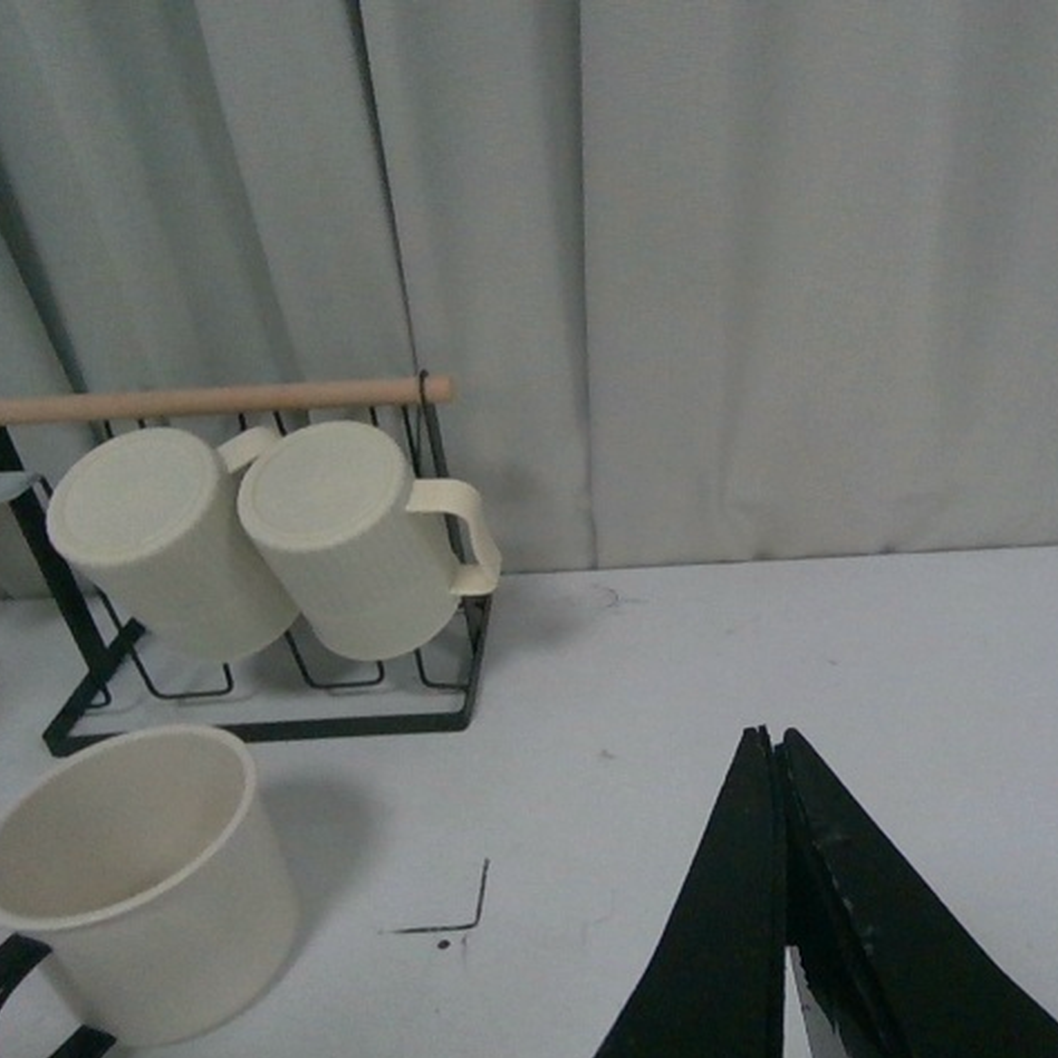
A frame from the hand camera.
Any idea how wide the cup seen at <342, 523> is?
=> 8.3 centimeters.
